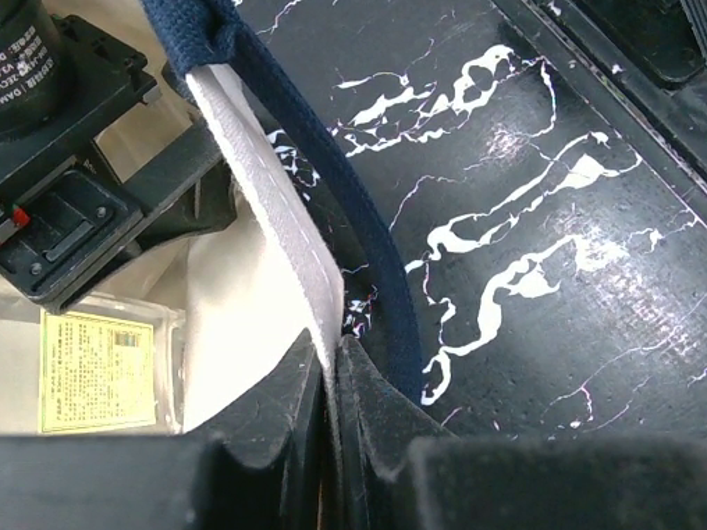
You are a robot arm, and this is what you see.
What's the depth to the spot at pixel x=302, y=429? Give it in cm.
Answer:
about 8.4cm
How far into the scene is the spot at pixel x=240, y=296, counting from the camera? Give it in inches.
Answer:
about 11.8in
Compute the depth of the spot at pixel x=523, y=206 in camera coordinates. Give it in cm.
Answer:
about 28.4cm
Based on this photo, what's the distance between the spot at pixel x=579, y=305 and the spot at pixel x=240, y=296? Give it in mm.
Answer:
about 176mm
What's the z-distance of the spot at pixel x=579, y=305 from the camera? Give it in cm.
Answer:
about 26.8cm
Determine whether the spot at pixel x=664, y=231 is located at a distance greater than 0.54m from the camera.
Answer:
no
